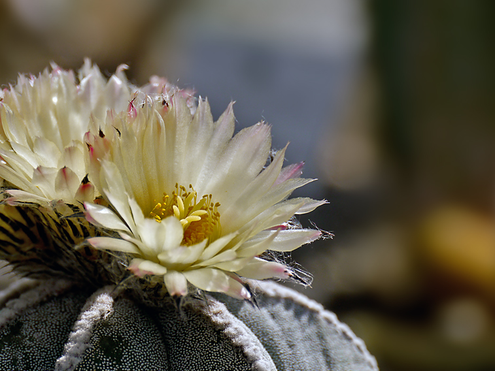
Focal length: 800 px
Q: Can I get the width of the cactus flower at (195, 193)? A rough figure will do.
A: 5 centimetres
